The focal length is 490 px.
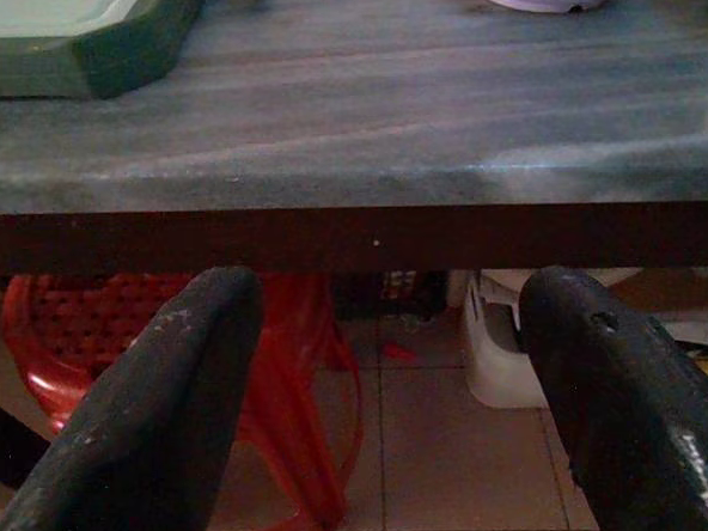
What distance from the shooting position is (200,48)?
8.94 inches

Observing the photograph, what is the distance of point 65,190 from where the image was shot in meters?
0.177

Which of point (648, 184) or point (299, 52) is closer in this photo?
point (648, 184)

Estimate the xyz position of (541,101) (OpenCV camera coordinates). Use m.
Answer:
(0.074, -0.065, 0.193)

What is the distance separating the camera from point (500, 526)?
0.750 meters

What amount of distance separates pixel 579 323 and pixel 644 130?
13.6 centimetres

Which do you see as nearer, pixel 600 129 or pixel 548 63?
pixel 600 129

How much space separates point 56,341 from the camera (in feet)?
1.416

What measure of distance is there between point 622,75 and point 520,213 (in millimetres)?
81

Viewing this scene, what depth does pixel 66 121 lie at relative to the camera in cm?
19.2

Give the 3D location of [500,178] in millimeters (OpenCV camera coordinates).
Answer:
(51, -30, 172)

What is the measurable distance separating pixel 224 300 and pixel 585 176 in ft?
0.465

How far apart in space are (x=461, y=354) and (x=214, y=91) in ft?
2.643

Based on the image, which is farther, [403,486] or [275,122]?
[403,486]

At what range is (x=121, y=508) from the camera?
2.25 inches

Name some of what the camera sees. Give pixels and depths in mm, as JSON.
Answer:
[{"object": "white bin", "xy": [504, 351], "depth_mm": 735}]

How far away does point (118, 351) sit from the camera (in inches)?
16.77

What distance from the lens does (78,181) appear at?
0.175 meters
